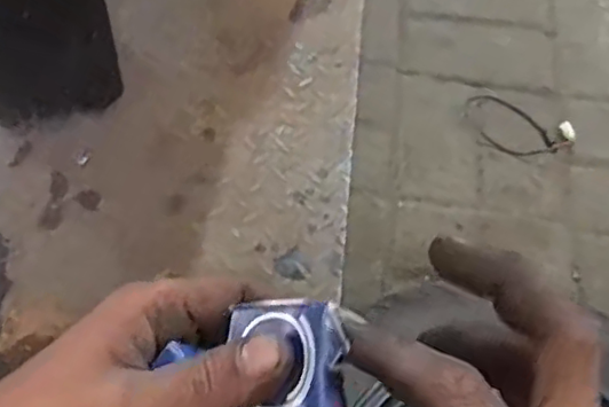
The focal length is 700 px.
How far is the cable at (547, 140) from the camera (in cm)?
90.1
